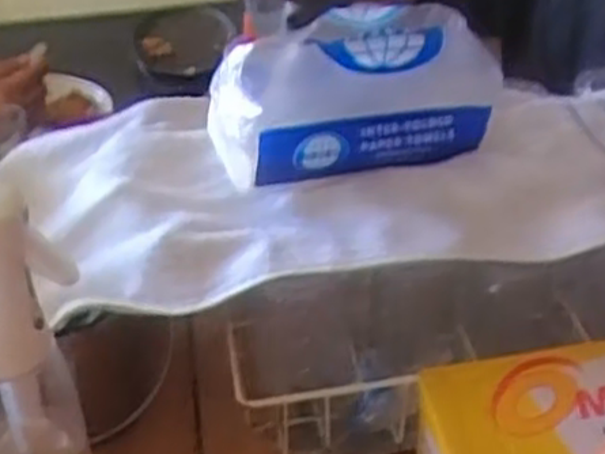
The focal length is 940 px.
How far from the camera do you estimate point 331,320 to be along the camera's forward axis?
0.634m

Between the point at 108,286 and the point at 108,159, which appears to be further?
the point at 108,159

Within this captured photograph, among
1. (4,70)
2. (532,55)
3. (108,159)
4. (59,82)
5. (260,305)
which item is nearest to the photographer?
(260,305)

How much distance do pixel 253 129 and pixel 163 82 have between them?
2.589ft

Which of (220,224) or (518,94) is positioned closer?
(220,224)

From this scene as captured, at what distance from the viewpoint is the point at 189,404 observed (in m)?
0.761

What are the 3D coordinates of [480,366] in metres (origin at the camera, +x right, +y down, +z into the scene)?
(0.119, 0.093, 0.622)

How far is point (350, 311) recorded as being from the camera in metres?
0.636

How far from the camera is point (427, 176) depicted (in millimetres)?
706

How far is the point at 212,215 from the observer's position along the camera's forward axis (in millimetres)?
687

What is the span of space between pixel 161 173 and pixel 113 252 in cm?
9.8

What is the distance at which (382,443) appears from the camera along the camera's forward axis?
2.242 ft

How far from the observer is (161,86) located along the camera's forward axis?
4.617 feet

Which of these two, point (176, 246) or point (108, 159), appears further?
point (108, 159)

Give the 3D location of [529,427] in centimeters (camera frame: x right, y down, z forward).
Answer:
(14.2, 12.6, 58.4)

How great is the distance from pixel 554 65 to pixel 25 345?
1236 mm

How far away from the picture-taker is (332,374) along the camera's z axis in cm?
66.4

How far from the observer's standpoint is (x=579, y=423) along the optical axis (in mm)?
584

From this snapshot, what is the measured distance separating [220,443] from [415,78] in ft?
1.032

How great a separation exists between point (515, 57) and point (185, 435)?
3.495 feet

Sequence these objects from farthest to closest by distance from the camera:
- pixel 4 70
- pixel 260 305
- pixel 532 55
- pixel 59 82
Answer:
1. pixel 532 55
2. pixel 59 82
3. pixel 4 70
4. pixel 260 305

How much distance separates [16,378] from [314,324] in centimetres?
19.4

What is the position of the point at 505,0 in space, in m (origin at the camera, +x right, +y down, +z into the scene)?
(0.338, -0.378, 1.557)
